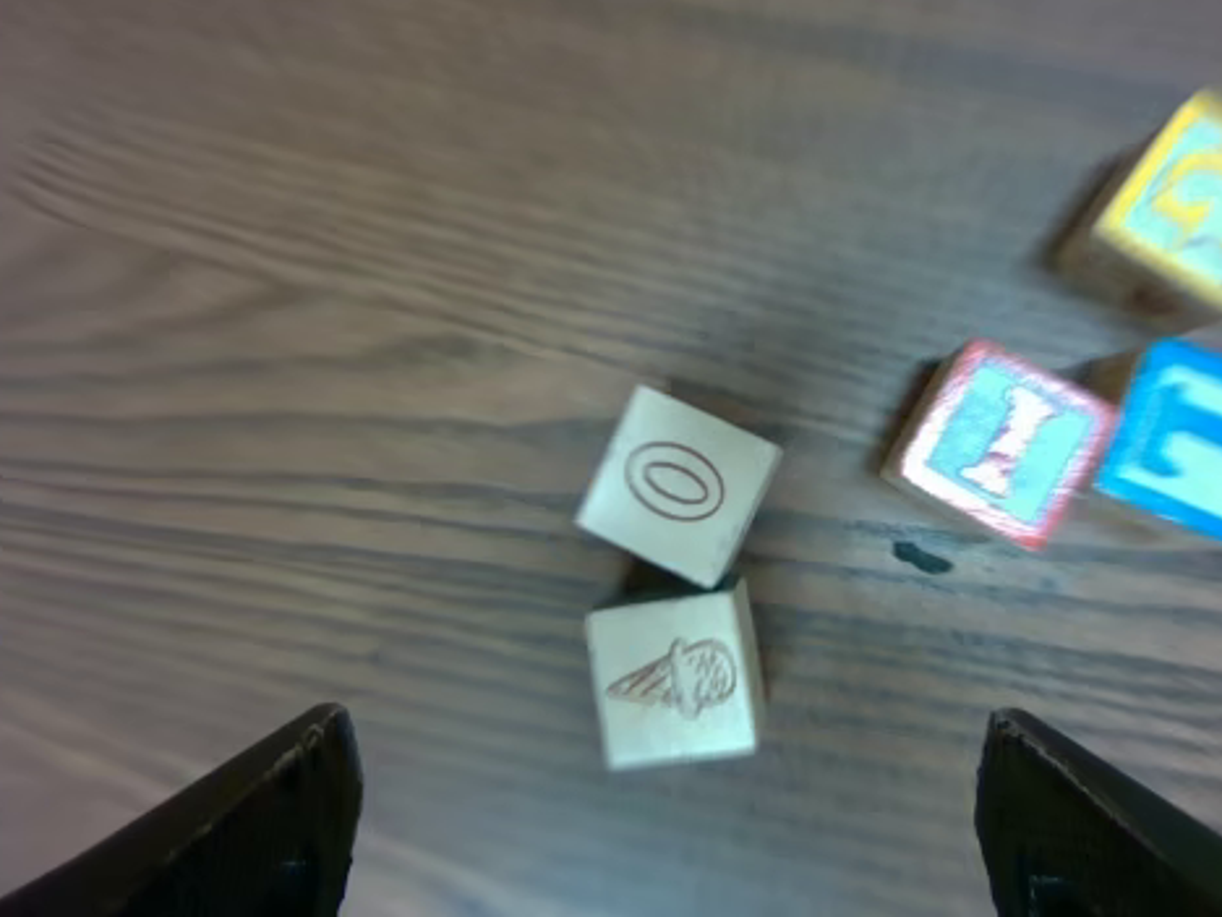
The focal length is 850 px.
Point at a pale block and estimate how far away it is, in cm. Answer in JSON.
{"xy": [1202, 220], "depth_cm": 14.8}
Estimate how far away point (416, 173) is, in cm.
20.6
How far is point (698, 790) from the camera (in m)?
0.19
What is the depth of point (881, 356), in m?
0.19
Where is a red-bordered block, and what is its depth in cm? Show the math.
Position in the image: (998, 448)
Opposite edges: (923, 402), (1078, 482)
Size in pixels = √((1078 − 923)² + (482 − 402)²) = 174 px
Real size ≈ 3.0 cm
Depth = focal length × real size ÷ size in pixels = 850 × 3.0 ÷ 174 = 14.7 cm
